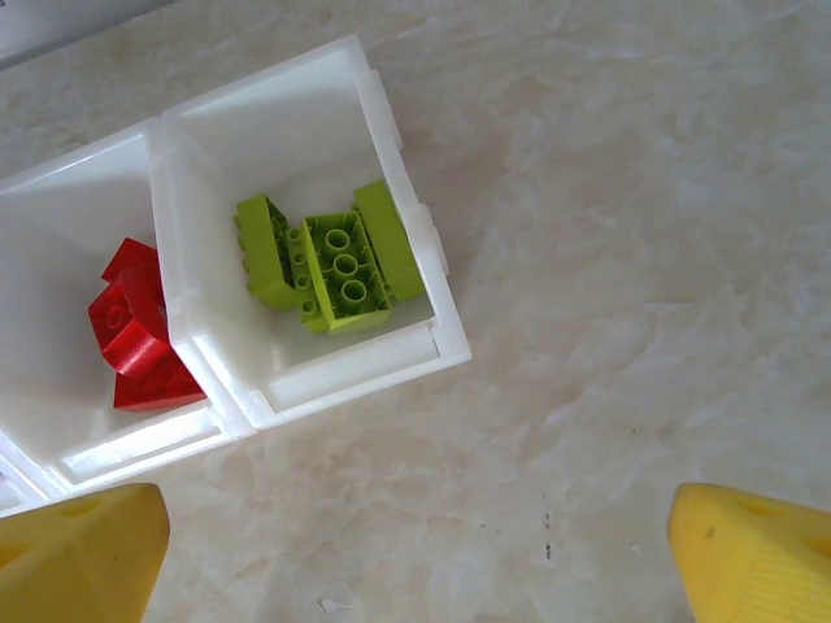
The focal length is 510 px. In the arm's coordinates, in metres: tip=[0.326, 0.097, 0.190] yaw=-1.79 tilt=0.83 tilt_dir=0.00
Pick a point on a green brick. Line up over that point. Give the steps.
Green brick: pixel (373, 200)
Where the gripper would land: (499, 506)
Error right in the image ~ -0.057 m
Error up in the image ~ 0.165 m
Image right, in the arm's axes = (cos(yaw), sin(yaw)) = (cos(-1.79), sin(-1.79)) = (-0.217, -0.976)
Image up, in the arm's axes = (-sin(yaw), cos(yaw)) = (0.976, -0.217)
Move = error right * image right + error up * image up = -0.057 * (-0.217, -0.976) + 0.165 * (0.976, -0.217) = (0.173, 0.020) m
Target = tip + move = (0.326, 0.097) + (0.173, 0.020) = (0.499, 0.117) m
Distance to move = sqrt(0.173**2 + 0.020**2) = 0.174 m
Lined up to begin with (within 0.02 m)? 0.174 >= 0.02, so no
